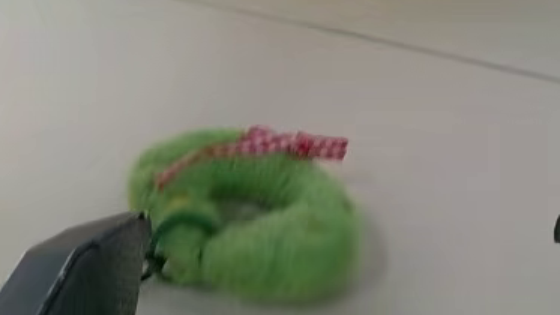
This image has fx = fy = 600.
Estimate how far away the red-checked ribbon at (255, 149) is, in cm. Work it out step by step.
Actual span ~ 5.4 cm
Endpoints: (174, 162), (333, 137)
Span in the image = sqrt((333 - 174)**2 + (162 - 137)**2) = 161 px
Distance from the camera = focal length * actual span / span in the image = 600 * 5.4 / 161 = 20.1 cm
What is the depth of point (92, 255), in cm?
7.6
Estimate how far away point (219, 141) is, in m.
0.193
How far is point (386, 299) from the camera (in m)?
0.171
